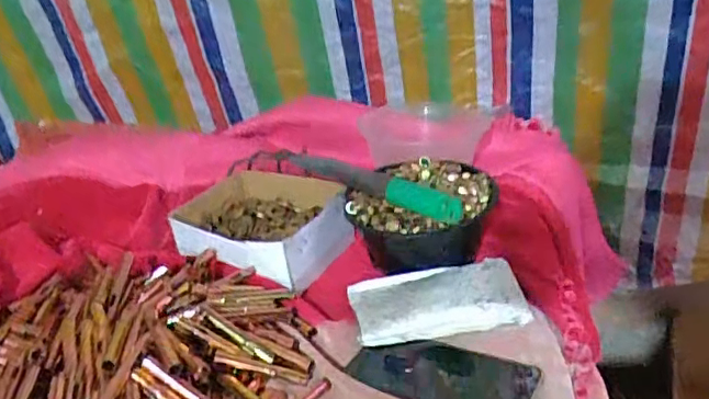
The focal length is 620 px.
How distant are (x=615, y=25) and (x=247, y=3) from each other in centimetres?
50.2

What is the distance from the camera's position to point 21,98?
1018 mm

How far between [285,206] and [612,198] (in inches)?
20.34

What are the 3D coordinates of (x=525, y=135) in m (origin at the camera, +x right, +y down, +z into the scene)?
(0.249, -0.094, 0.906)

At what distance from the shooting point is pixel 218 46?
0.878m

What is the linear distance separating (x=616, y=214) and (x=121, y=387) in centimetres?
76.3

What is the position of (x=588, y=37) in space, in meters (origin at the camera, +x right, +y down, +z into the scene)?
(0.326, -0.225, 0.864)

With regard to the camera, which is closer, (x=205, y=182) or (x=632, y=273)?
(x=205, y=182)

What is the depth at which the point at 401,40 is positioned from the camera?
0.878 metres

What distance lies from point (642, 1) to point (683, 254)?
0.375 m

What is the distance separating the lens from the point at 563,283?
2.026 ft

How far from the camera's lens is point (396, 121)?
86.3 centimetres

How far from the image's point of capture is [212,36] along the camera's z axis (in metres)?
0.869

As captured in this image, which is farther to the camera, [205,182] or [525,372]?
[205,182]

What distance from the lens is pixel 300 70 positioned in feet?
3.033

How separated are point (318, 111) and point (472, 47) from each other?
0.250 metres

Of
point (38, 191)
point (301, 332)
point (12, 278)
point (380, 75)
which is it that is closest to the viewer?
point (301, 332)

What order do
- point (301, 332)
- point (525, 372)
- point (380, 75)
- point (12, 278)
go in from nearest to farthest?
point (525, 372) < point (301, 332) < point (12, 278) < point (380, 75)

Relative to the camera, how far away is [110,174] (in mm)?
858

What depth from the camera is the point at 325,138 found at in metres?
0.888

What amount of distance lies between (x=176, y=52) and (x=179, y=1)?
0.082 meters

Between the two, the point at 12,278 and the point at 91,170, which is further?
the point at 91,170

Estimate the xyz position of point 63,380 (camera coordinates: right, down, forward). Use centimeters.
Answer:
(-22.5, 14.0, 48.0)
